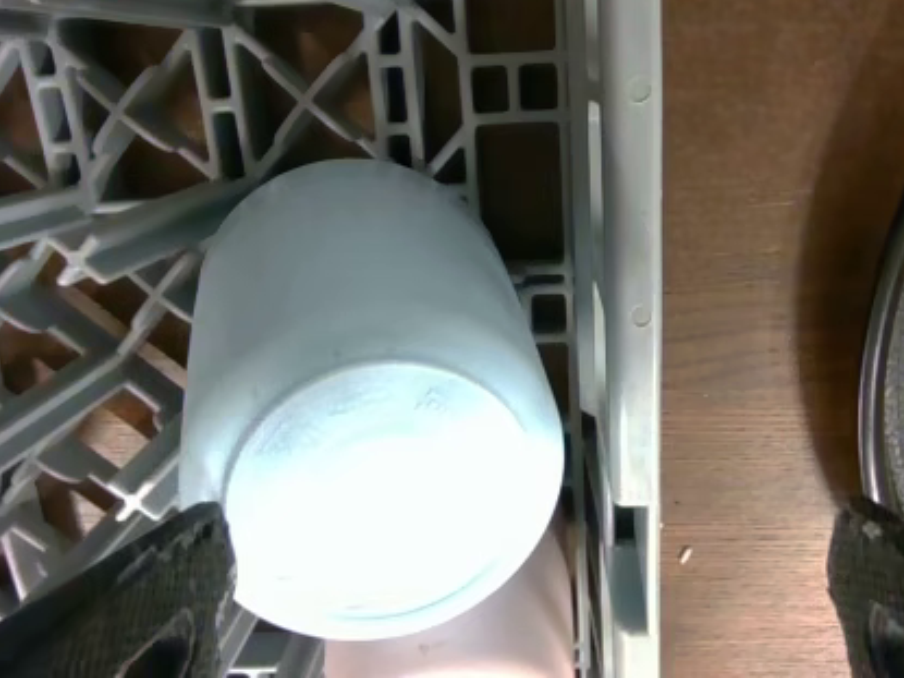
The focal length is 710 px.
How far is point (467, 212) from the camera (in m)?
0.19
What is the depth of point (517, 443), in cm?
12.3
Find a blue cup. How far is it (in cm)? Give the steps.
Position in the image: (373, 417)
Edge pixels: (186, 400), (554, 400)
Size in pixels = 554 - 186 = 368 px
Real size: about 6.5 cm
Depth = focal length * real size / size in pixels = 710 * 6.5 / 368 = 12.5 cm
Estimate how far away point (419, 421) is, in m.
0.12
